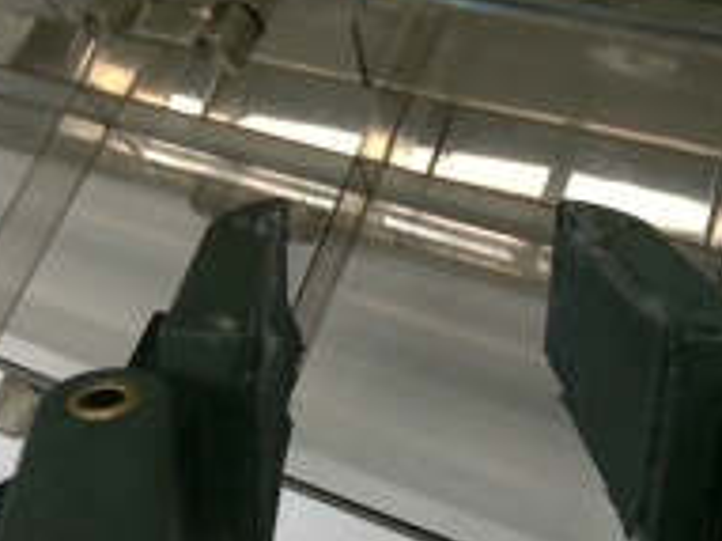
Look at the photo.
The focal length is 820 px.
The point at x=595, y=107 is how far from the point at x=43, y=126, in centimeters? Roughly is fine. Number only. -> 16
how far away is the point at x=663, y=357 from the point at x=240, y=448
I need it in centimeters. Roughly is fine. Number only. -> 4
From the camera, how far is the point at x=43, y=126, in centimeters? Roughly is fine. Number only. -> 23
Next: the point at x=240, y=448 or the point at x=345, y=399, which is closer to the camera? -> point at x=240, y=448
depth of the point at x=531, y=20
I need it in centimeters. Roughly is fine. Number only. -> 12
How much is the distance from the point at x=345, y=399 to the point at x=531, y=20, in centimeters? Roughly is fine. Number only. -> 11
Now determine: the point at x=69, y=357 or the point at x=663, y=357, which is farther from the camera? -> point at x=69, y=357
